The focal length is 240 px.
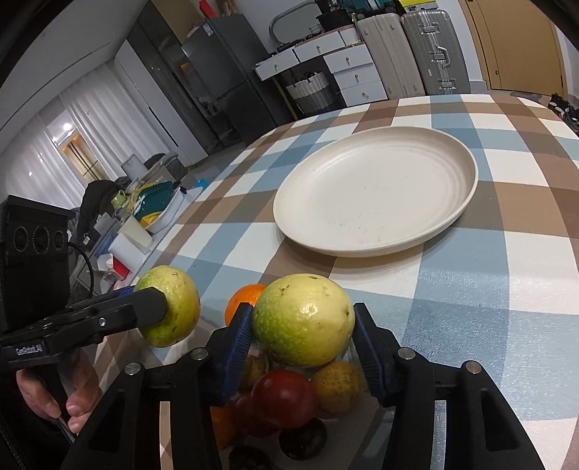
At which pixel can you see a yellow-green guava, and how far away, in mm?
[304, 319], 91 mm

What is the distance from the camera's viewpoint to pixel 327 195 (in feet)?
0.900

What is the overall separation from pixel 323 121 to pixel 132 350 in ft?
1.961

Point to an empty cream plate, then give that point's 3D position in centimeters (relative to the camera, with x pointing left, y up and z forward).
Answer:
[375, 189], at (-9.4, 5.2, 24.4)

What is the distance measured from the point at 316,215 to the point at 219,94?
2766mm

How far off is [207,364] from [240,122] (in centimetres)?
288.5

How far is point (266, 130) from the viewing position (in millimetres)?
2478

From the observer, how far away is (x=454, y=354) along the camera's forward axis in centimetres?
10.4

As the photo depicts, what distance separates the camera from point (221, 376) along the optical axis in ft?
0.209

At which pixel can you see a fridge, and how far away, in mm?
[221, 73], 2064 mm

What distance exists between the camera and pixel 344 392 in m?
0.104

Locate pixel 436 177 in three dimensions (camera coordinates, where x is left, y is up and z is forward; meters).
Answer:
(-0.152, 0.062, 0.207)

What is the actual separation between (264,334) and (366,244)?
0.129 m

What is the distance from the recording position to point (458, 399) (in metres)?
0.047

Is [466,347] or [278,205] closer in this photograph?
[466,347]

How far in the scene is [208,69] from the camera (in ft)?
6.801

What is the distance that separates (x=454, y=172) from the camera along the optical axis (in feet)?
0.631

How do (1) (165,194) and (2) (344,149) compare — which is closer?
(2) (344,149)

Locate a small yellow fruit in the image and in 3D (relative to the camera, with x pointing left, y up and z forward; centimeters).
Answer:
[337,387], at (-2.5, -8.2, 10.6)

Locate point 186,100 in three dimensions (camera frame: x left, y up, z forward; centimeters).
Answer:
(146.0, 189.5, 269.9)

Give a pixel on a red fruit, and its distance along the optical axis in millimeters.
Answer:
(283,398), 91 millimeters

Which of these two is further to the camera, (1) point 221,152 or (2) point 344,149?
(1) point 221,152
